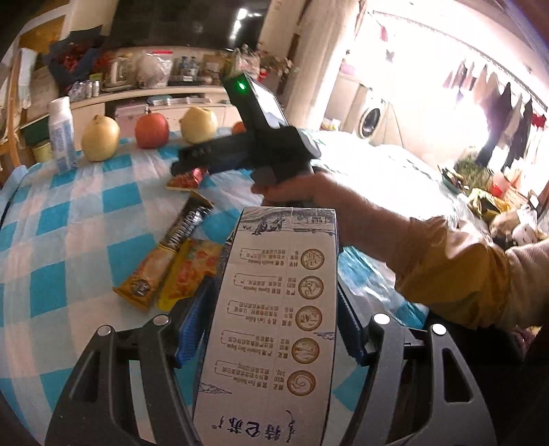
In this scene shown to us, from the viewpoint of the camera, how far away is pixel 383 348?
5.5 cm

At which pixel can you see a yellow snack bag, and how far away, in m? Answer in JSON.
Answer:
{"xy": [187, 271], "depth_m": 0.154}

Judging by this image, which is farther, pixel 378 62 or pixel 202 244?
pixel 378 62

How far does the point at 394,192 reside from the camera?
497 mm

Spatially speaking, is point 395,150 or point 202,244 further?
point 395,150

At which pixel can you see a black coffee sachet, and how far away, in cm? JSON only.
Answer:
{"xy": [187, 223], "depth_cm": 21.1}

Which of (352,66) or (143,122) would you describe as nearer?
(143,122)

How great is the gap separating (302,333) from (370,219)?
5.25 inches

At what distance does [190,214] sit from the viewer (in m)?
0.22

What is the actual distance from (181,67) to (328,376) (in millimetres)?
1728

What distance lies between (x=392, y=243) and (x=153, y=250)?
22.6 cm

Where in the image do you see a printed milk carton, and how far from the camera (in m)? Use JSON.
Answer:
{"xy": [275, 309], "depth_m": 0.083}

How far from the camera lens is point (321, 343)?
0.07m

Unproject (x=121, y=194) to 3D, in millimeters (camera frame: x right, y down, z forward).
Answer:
(-203, -41, 232)

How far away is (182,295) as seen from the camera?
14.5 cm

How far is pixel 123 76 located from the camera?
2.587ft

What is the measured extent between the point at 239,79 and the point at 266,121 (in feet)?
0.21

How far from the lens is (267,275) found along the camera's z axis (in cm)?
9.3

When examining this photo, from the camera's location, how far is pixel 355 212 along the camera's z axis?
175 mm

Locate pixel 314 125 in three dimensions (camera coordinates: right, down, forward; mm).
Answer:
(412, -939, 1832)
